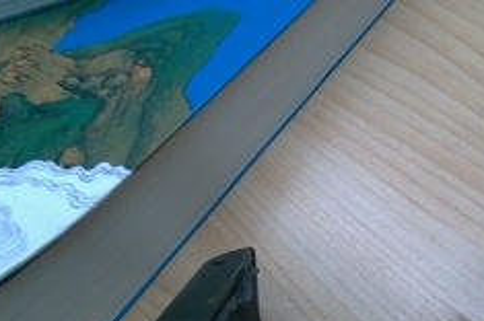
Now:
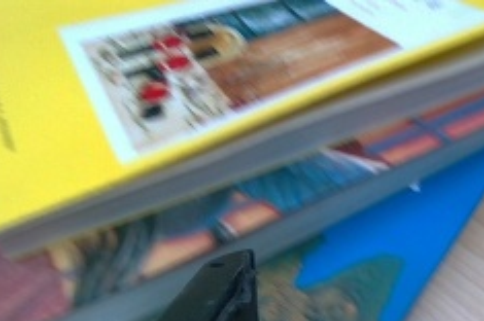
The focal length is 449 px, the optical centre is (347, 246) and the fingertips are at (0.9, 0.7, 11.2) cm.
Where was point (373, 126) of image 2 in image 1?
out of view
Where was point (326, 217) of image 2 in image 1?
out of view
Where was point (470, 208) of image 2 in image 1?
out of view
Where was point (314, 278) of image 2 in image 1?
[89, 40]
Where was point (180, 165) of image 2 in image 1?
out of view
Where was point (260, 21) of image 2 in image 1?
out of view
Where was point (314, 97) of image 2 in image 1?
out of view
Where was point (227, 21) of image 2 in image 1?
out of view
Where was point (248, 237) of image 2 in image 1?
out of view
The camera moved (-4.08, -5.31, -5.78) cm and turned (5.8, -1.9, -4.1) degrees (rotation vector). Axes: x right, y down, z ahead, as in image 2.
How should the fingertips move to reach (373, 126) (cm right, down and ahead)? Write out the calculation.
In image 1: out of view, so can't triangulate
Depth by eye ≈ 18.7 cm
Right of the camera = (x - centre x) * depth / focal length = (373 - 347) * 18.7 / 449 = 1.1 cm
Down from the camera = (y - centre y) * depth / focal length = (126 - 246) * 18.7 / 449 = -5.0 cm
From the fingertips = (right, down, depth) - fingertips = (1.1, -5.0, 18.7) - (0.9, 0.7, 11.2) = (0.2, -5.7, 7.5) cm
Between the fingers? no
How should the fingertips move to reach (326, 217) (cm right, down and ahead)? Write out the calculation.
In image 1: out of view, so can't triangulate
Depth by eye ≈ 17.4 cm
Right of the camera = (x - centre x) * depth / focal length = (326 - 347) * 17.4 / 449 = -0.8 cm
Down from the camera = (y - centre y) * depth / focal length = (217 - 246) * 17.4 / 449 = -1.1 cm
From the fingertips = (right, down, depth) - fingertips = (-0.8, -1.1, 17.4) - (0.9, 0.7, 11.2) = (-1.7, -1.8, 6.2) cm
Between the fingers? no
